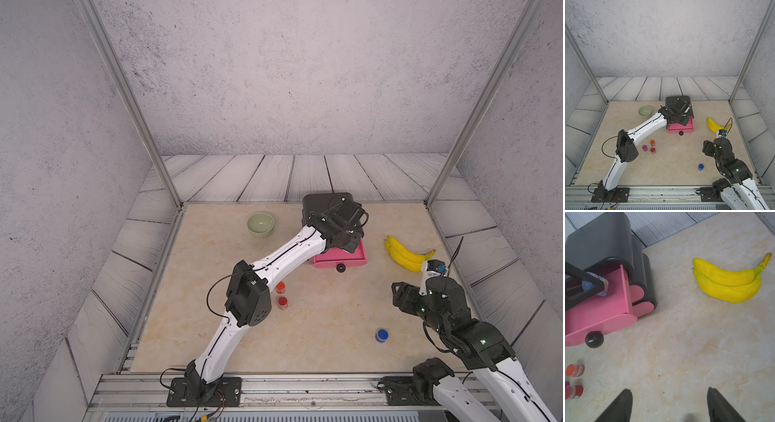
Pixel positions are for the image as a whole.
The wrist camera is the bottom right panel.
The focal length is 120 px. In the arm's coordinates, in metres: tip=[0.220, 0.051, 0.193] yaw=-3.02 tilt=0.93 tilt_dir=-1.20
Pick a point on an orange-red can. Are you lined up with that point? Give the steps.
Orange-red can: at (574, 370)
Going straight down, the gripper lands at: (697, 383)
Offset right in the picture ≈ -0.342 m
Offset up in the picture ≈ 0.026 m
Picture right, in the arm's axes = (cos(yaw), sin(yaw)) = (cos(-3.02), sin(-3.02)) = (-0.993, -0.121)
Picture up, in the arm's axes = (-sin(yaw), cos(yaw)) = (0.121, -0.993)
Move = offset right × picture right + offset up × picture up = -0.342 × (-0.993, -0.121) + 0.026 × (0.121, -0.993) = (0.343, 0.016) m
New position = tip + move = (0.220, 0.051) + (0.343, 0.016) = (0.563, 0.067) m
Distance to move = √(0.343² + 0.016²) = 0.343 m
Lined up (within 0.02 m)? 0.343 ≥ 0.02, so no
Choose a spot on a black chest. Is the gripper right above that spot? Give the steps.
Black chest: at (602, 239)
Going straight down, the gripper lands at: (697, 383)
Offset right in the picture ≈ -0.145 m
Offset up in the picture ≈ 0.246 m
Picture right, in the arm's axes = (cos(yaw), sin(yaw)) = (cos(-3.02), sin(-3.02)) = (-0.993, -0.121)
Picture up, in the arm's axes = (-sin(yaw), cos(yaw)) = (0.121, -0.993)
Move = offset right × picture right + offset up × picture up = -0.145 × (-0.993, -0.121) + 0.246 × (0.121, -0.993) = (0.174, -0.227) m
New position = tip + move = (0.220, 0.051) + (0.174, -0.227) = (0.394, -0.176) m
Distance to move = √(0.174² + (-0.227)²) = 0.286 m
Lined up (within 0.02 m)? 0.286 ≥ 0.02, so no
